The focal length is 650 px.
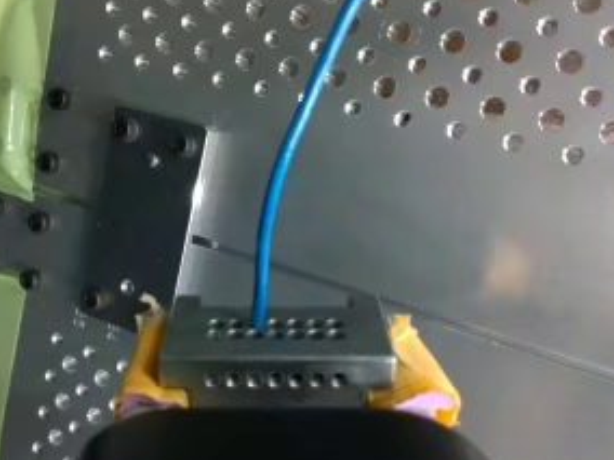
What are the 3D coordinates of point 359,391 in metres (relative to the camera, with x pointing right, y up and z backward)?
(0.009, -0.028, -0.112)

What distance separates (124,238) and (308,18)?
12.5 cm

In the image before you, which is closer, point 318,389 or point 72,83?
point 318,389

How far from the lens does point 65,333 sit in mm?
313

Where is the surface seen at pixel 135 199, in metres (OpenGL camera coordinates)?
(-0.077, 0.014, -0.289)

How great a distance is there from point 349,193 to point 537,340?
88mm

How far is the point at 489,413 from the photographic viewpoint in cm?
24.7

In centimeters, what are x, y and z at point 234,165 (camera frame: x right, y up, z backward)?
(-3.1, 2.8, -27.5)

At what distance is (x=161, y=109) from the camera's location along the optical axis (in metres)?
0.28

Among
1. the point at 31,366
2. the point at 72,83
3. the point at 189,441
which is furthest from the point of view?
the point at 31,366

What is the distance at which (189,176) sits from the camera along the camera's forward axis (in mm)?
279

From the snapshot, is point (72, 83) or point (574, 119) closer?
point (574, 119)

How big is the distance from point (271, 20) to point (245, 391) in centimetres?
19.0

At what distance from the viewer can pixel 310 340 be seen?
4.51 inches

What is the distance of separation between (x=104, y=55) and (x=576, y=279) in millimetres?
218

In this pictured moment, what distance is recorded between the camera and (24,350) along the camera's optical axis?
12.68 inches

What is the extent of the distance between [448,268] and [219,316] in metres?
0.14

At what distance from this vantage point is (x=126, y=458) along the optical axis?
7.8 cm

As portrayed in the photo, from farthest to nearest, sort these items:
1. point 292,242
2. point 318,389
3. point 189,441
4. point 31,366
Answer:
point 31,366 → point 292,242 → point 318,389 → point 189,441

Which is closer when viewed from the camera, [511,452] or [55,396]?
[511,452]

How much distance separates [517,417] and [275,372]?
0.535 feet

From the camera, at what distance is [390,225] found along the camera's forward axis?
255mm

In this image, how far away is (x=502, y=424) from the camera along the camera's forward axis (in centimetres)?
24.6
